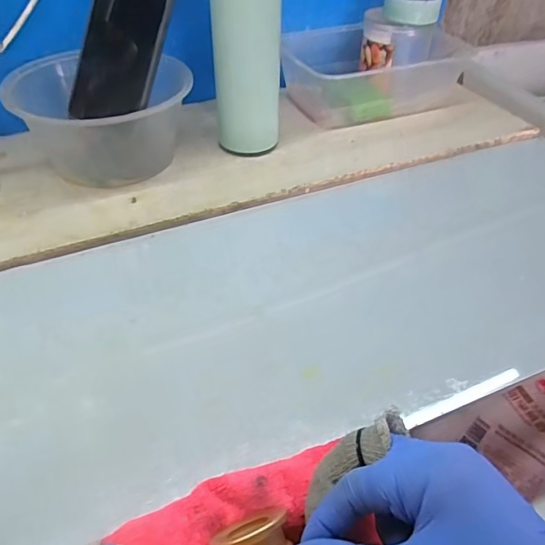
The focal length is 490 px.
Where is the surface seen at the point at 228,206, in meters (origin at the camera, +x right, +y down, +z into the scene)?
(-0.040, -0.060, 0.446)

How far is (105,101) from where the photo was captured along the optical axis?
1.424 ft

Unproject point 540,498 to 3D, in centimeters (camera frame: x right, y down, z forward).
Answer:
(21.1, 17.8, 38.5)

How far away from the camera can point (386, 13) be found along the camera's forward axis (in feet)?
1.821

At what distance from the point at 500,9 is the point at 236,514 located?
30.79 inches

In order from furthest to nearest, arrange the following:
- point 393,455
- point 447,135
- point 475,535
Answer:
point 447,135 → point 393,455 → point 475,535

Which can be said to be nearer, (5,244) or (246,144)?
(5,244)

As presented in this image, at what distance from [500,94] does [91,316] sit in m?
0.588

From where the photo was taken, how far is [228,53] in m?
0.462

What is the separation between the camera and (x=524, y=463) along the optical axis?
40.4cm

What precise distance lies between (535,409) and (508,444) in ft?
0.165

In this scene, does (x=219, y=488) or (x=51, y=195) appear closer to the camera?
(x=219, y=488)

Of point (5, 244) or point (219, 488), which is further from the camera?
point (5, 244)

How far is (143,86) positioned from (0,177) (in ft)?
0.536

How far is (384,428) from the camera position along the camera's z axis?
223mm

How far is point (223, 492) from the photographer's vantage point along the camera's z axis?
0.247 meters

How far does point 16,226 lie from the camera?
0.413m

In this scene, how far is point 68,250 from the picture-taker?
39.9cm

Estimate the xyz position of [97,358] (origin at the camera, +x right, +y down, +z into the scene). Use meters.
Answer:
(-0.193, 0.095, 0.540)

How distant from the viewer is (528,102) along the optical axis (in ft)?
2.055

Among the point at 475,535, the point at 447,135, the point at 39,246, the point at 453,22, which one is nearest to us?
the point at 475,535

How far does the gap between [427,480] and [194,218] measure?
1.010ft

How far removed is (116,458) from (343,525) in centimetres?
41.4
